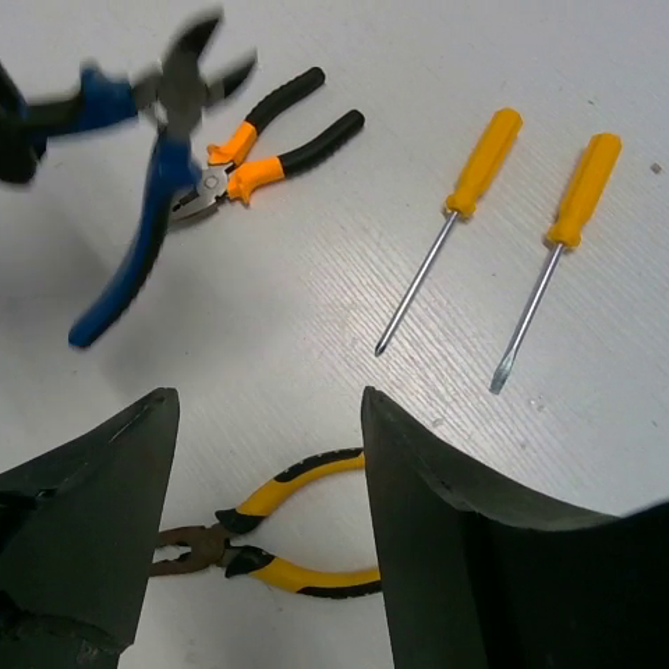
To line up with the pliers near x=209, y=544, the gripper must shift left.
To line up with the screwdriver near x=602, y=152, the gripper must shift right.
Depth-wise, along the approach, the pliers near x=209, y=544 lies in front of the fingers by 20 millimeters.
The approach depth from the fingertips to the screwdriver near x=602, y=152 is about 192 millimeters.
